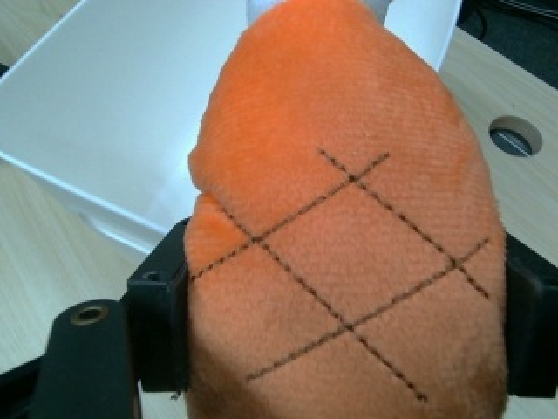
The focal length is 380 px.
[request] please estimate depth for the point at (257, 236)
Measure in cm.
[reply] I'd estimate 7.0 centimeters.
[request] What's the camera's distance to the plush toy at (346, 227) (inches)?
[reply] 2.6 inches, roughly.
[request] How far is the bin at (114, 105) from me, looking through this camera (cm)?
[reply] Maybe 25.4 centimeters.
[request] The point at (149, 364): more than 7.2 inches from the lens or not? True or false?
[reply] false
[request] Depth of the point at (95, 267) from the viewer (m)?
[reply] The depth is 0.300 meters.
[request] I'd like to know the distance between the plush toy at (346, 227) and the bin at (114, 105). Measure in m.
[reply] Somewhere around 0.234 meters.
